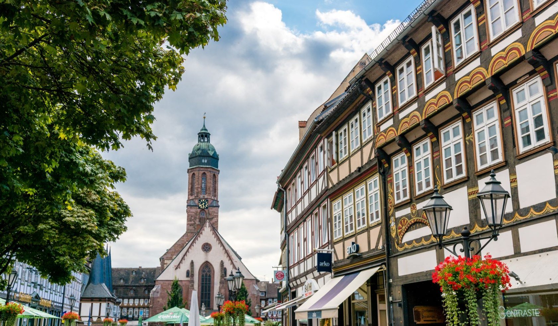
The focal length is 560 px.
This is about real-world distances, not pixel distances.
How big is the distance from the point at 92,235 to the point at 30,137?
46.4ft

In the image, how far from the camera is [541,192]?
1023 centimetres

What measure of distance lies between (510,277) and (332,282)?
10924 mm

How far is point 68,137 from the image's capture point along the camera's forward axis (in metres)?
10.4

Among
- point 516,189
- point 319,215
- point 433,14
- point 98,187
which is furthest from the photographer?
point 319,215

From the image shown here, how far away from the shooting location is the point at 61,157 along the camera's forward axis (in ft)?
38.0

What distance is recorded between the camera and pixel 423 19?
46.6 ft

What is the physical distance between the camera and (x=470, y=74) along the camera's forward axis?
12578 millimetres

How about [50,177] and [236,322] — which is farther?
[236,322]

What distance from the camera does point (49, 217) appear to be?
20812 mm

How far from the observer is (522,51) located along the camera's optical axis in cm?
1079

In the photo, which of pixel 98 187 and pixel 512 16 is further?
pixel 98 187

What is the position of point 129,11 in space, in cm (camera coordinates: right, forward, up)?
(-194, 728, 196)

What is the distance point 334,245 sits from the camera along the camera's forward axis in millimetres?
22016

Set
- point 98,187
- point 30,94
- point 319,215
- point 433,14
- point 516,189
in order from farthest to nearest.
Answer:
point 319,215 → point 98,187 → point 433,14 → point 516,189 → point 30,94

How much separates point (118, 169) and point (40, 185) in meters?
11.3

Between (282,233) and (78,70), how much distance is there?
31.1 m

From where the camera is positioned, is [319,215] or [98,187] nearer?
[98,187]

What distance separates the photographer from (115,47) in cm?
817

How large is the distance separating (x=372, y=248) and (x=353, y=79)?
5.56 metres

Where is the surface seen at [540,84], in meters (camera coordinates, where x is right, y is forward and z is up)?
(4.89, 10.51, 1.46)

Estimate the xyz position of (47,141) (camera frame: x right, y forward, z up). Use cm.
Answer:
(-414, 1005, 39)

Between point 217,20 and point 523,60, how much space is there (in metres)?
6.10
